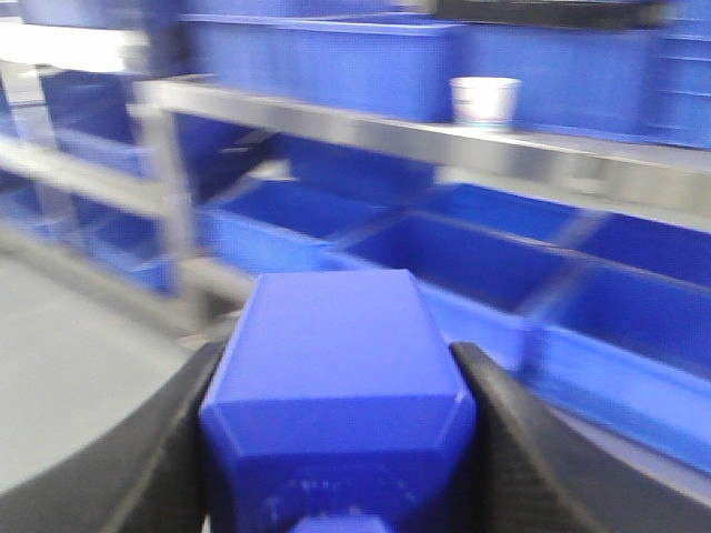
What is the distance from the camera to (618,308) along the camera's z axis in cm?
127.4

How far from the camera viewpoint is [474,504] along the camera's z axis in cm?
9.4

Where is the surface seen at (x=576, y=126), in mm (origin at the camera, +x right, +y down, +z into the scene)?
(394, -196, 931)

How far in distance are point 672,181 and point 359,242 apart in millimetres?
669

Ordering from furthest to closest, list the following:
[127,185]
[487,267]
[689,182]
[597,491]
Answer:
[127,185] → [487,267] → [689,182] → [597,491]

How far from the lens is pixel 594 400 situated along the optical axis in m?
1.015

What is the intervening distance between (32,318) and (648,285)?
232.7cm

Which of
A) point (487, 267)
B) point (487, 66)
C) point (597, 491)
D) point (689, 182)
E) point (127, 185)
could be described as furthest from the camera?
point (127, 185)

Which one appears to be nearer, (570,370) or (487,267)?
(570,370)

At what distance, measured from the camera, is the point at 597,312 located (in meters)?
1.292

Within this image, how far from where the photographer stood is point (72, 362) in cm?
209.7

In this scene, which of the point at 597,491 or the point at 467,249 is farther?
the point at 467,249

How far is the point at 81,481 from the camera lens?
69 mm

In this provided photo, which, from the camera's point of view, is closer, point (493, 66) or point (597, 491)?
point (597, 491)

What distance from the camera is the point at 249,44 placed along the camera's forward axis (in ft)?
3.654

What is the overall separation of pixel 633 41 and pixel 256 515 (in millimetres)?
941

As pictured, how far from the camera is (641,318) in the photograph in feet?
4.112

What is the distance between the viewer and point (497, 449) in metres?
0.086

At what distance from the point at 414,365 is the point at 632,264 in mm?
1542

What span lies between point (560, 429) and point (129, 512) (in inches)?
2.38

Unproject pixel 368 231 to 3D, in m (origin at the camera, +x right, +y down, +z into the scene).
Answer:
(0.065, -0.027, 1.381)

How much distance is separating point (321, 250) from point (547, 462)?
3.960ft

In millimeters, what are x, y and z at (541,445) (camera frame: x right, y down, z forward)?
(28, 29, 77)
